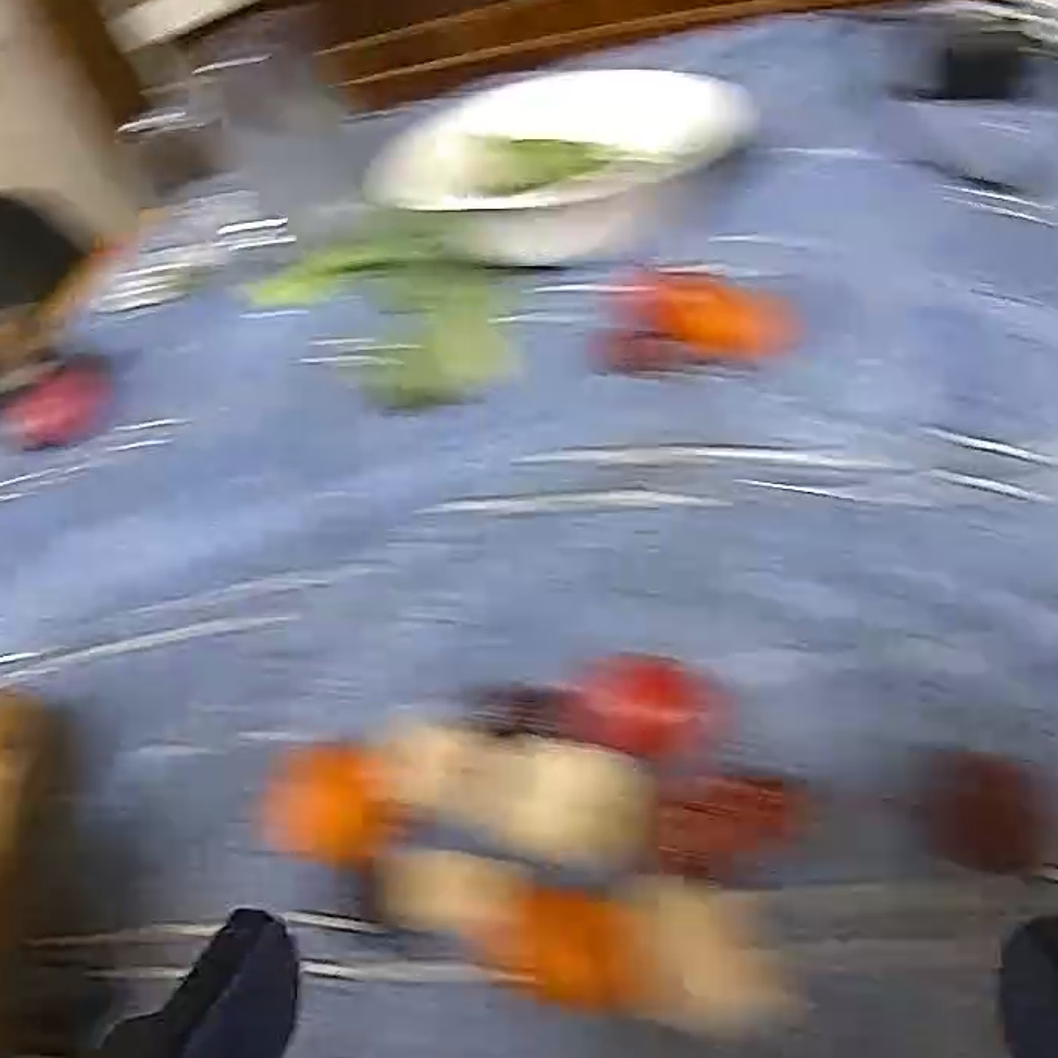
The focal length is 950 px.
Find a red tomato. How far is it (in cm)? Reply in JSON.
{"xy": [645, 709], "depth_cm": 25.1}
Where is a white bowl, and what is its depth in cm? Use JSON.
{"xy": [679, 122], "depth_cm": 40.1}
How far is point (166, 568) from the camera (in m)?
0.38
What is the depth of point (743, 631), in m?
0.28
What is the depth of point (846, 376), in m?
0.32
